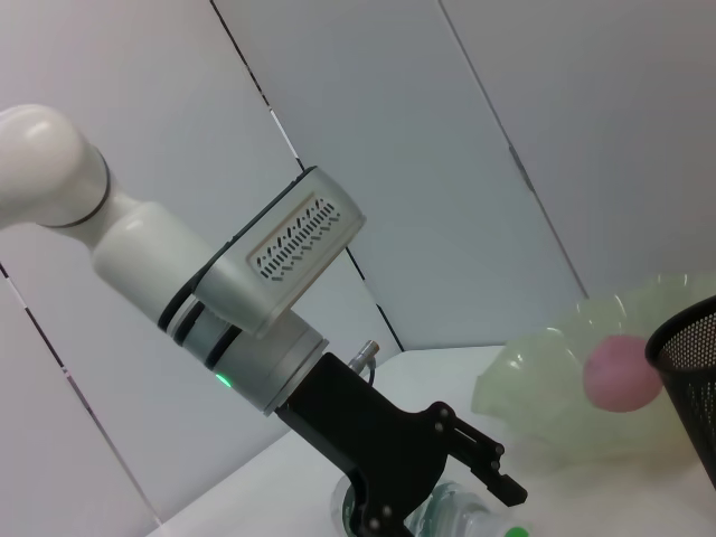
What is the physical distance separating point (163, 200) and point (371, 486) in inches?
24.54

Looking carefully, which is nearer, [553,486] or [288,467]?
[553,486]

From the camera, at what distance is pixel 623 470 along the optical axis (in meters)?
0.45

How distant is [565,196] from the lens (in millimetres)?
611

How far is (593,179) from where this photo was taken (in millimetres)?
578

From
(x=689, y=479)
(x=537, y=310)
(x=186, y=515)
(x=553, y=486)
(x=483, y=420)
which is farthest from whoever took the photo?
(x=186, y=515)

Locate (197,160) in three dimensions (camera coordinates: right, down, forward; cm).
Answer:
(-22.6, -14.7, 91.4)

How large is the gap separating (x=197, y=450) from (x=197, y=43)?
54.5cm

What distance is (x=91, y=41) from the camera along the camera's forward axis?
0.87 meters

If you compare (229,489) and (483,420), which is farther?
(229,489)

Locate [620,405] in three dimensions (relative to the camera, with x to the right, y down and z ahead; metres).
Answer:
(0.184, 0.098, 0.494)

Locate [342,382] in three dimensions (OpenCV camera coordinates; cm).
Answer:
(-1.3, 6.3, 37.7)

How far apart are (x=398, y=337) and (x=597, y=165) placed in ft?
1.64

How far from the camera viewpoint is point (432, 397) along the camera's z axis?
759 millimetres

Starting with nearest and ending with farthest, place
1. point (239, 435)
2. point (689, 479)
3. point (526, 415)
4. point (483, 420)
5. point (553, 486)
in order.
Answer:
point (689, 479), point (553, 486), point (526, 415), point (483, 420), point (239, 435)

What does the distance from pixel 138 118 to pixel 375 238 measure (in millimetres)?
347

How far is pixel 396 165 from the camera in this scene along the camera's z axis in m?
0.79

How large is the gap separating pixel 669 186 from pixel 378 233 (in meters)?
0.43

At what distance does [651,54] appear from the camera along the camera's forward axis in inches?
19.04

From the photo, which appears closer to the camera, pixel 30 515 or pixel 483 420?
pixel 483 420

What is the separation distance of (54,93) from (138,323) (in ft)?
0.99

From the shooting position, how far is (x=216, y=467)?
0.89 metres

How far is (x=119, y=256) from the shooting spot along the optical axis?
375 millimetres
